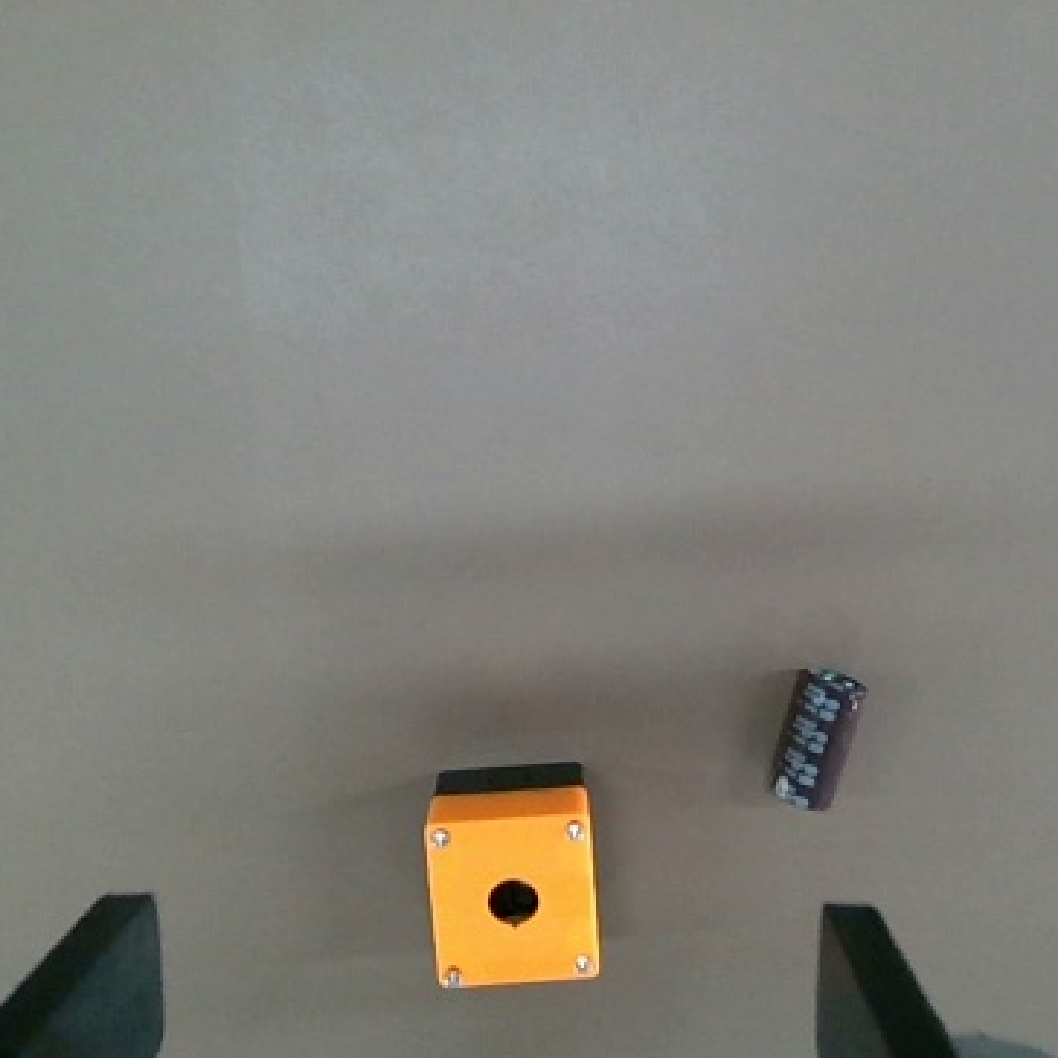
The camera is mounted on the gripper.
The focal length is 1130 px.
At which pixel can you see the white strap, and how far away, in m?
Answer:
I can't spot any white strap.
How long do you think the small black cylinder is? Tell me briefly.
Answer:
Roughly 0.068 meters at its longest.
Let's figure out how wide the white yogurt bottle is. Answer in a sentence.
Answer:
I don't see the white yogurt bottle anywhere in the frame.
